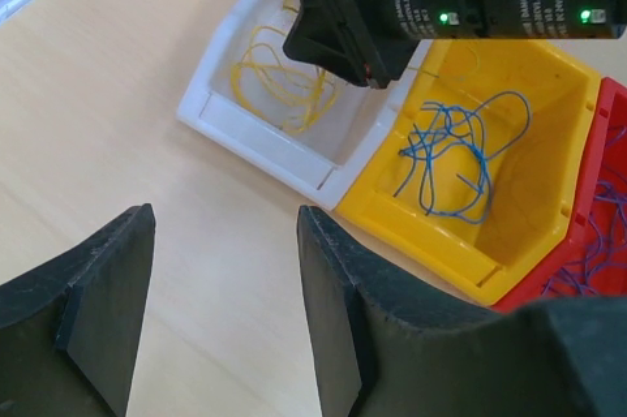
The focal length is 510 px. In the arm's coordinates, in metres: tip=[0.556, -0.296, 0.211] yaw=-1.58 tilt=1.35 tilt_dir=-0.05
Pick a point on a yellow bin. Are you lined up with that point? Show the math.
Yellow bin: at (482, 258)
Spot straight below the gripper: (179, 314)
Gap right in the image ≈ 0.185 m
Gap up in the image ≈ 0.031 m
Image right, in the arm's axes = (cos(yaw), sin(yaw)) = (cos(-1.58), sin(-1.58)) = (-0.009, -1.000)
Image up, in the arm's axes = (-sin(yaw), cos(yaw)) = (1.000, -0.009)
Move = gap right · image right + gap up · image up = 0.185 · (-0.009, -1.000) + 0.031 · (1.000, -0.009) = (0.029, -0.185) m
Goal = tip + move = (0.556, -0.296) + (0.029, -0.185) = (0.585, -0.481) m
Length of the move = √(0.029² + (-0.185)²) = 0.187 m
Lined up (within 0.02 m)? 0.187 ≥ 0.02, so no
